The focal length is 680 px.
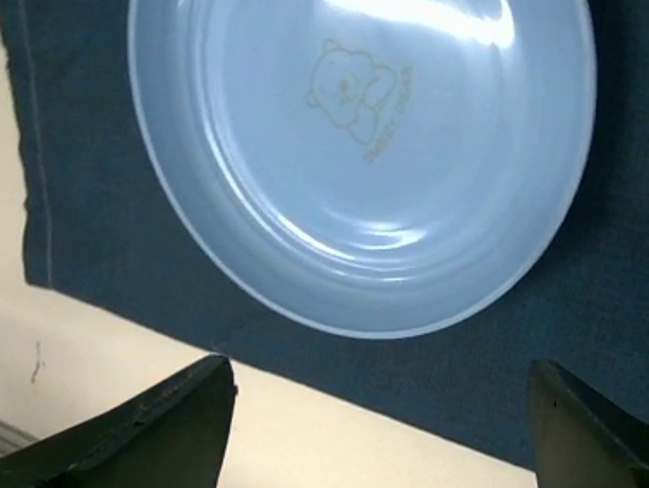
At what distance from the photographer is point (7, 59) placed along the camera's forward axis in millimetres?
393

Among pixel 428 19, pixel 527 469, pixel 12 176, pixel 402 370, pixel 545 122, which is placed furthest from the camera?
pixel 12 176

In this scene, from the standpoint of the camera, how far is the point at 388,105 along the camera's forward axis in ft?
0.894

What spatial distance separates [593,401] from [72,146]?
33.9 cm

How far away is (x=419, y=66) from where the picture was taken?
0.854ft

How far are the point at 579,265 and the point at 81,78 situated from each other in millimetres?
266

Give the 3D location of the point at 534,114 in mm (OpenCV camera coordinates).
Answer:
(75, -46, 235)

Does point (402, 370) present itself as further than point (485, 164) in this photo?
Yes

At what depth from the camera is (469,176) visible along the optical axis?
26.1 cm

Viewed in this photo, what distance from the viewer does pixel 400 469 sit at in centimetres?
33.6

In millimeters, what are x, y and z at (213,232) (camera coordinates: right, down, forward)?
(-50, -5, 319)

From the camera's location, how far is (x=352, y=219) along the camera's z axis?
296 millimetres

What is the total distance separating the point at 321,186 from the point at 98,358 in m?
0.225

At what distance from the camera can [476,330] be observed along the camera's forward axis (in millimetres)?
283

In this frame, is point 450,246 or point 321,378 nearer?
point 450,246

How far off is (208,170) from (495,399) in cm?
16.7

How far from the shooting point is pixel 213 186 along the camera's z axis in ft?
1.058

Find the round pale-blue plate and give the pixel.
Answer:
(363,103)
